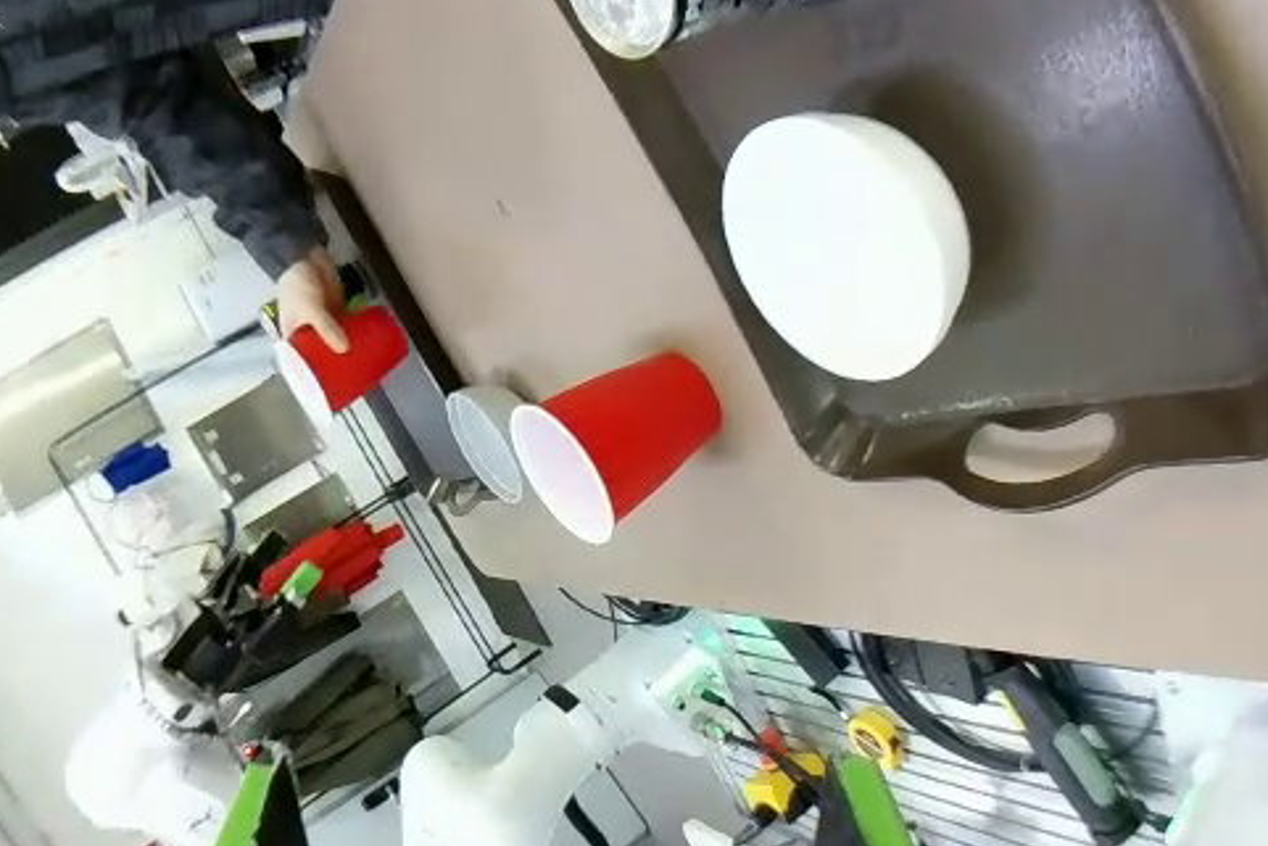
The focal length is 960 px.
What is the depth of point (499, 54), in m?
0.567
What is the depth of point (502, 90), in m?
0.589
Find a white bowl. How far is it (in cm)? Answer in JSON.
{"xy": [842, 217], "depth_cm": 34.1}
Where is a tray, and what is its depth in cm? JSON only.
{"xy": [1013, 35], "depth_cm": 28.3}
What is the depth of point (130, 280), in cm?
355.0
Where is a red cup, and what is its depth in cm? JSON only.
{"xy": [607, 441], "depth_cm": 55.0}
